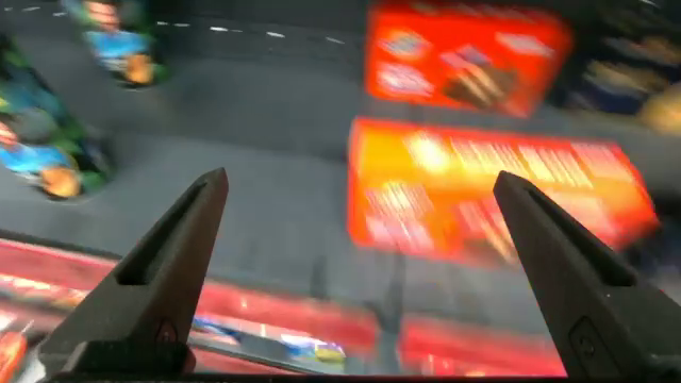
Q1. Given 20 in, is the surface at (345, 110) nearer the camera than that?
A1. yes

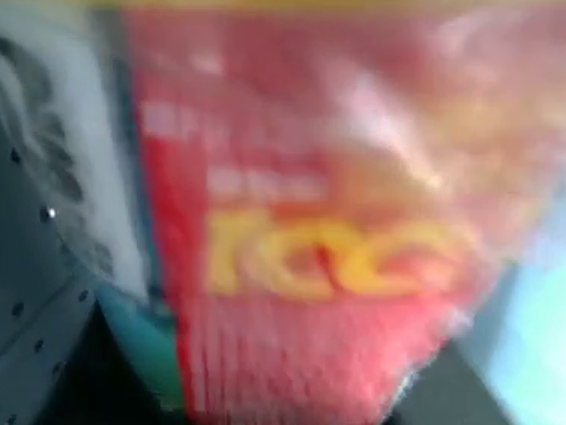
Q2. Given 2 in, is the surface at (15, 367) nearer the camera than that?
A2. no

